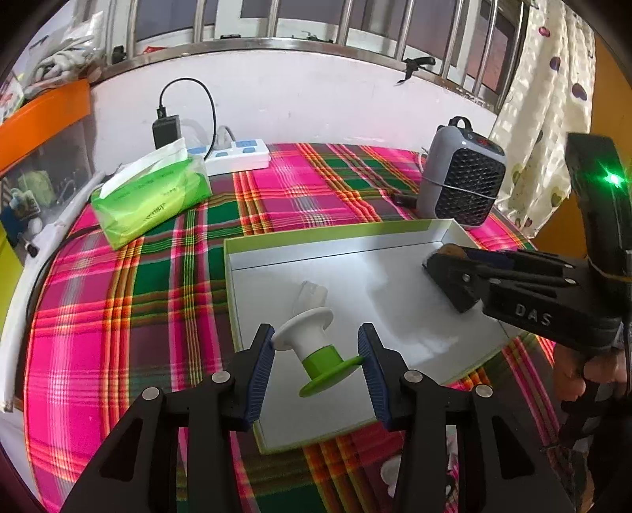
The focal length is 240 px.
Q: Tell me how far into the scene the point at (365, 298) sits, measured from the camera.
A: 19.6 centimeters
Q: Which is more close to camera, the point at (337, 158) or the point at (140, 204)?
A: The point at (140, 204)
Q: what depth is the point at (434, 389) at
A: 6.7 centimeters
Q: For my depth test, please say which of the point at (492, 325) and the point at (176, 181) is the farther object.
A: The point at (176, 181)
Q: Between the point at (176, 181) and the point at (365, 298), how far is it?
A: 23.1 centimeters
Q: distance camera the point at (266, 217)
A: 24.7 centimeters
